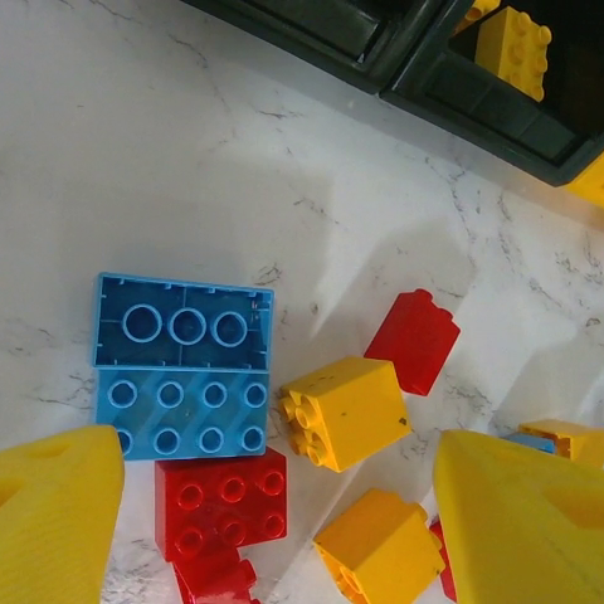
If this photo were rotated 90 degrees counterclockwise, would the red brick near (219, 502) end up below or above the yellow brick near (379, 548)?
Below.
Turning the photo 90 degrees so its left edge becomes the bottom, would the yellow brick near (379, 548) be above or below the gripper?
Above.
